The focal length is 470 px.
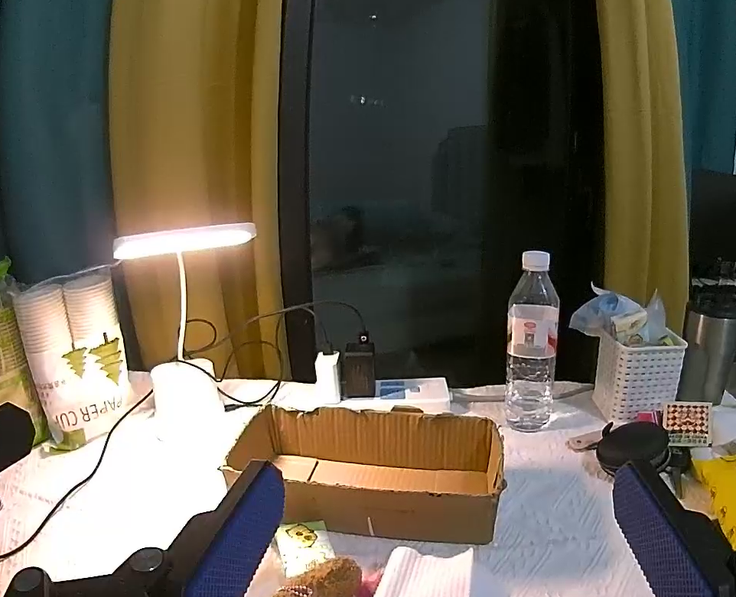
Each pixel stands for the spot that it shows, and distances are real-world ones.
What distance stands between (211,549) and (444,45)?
3.692 ft

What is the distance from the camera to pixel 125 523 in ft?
1.344

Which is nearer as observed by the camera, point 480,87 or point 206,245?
point 206,245

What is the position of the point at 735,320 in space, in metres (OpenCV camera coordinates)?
(0.480, 0.021, 0.484)

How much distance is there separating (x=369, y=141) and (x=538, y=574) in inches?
34.65

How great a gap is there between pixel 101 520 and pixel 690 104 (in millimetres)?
1790

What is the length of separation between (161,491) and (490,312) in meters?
0.895

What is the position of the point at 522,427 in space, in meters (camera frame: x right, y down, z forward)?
(0.195, 0.165, 0.561)

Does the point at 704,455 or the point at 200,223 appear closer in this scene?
the point at 704,455

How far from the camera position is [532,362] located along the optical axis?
0.530 metres

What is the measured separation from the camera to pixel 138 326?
76.5cm

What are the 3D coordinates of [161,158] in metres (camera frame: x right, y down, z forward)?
(-0.328, -0.218, 0.664)

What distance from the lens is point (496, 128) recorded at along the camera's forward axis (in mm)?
1061

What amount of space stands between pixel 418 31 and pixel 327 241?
527 millimetres

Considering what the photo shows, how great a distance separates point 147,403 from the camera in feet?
2.137

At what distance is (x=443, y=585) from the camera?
286 mm

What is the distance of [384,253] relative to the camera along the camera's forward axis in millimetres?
1049

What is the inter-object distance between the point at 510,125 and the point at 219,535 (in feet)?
3.791

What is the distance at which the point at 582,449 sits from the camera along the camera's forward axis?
0.498 m

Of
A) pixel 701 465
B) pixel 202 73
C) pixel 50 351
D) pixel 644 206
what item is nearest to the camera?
pixel 701 465

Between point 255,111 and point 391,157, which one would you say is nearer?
point 255,111

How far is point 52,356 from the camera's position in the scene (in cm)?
50.4

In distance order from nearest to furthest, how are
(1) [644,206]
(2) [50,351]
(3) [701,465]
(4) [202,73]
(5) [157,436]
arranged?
(3) [701,465] → (2) [50,351] → (5) [157,436] → (4) [202,73] → (1) [644,206]
